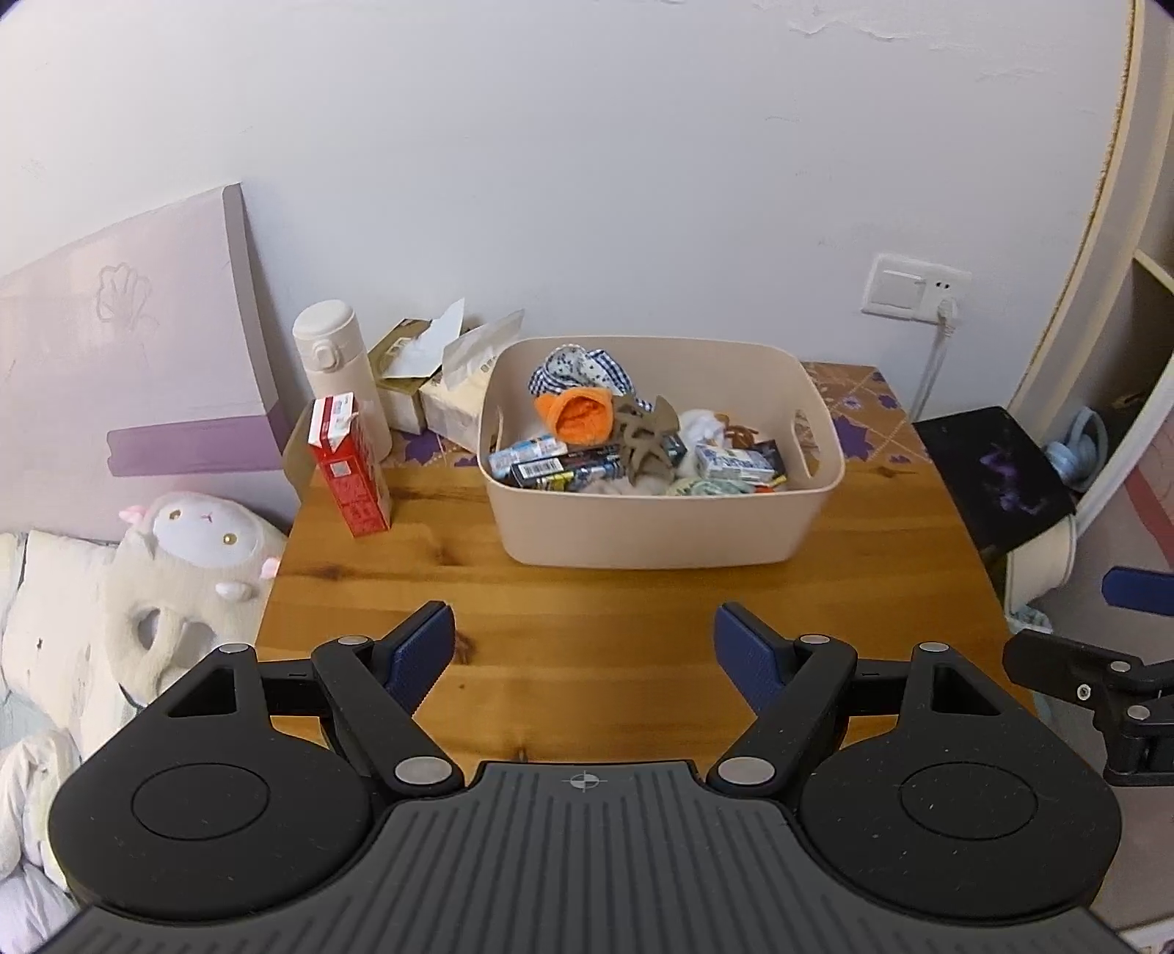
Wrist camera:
Regardless of apparent size in the photo, which is smaller, the filled bin @ column 660, row 529 or the red carton @ column 350, row 470?
Answer: red carton
relative to the filled bin @ column 660, row 529, is the plush sheep left or right in the picture?
Answer: left
left or right: which way does the filled bin @ column 660, row 529 go to reach the red carton @ column 350, row 470?
Answer: left
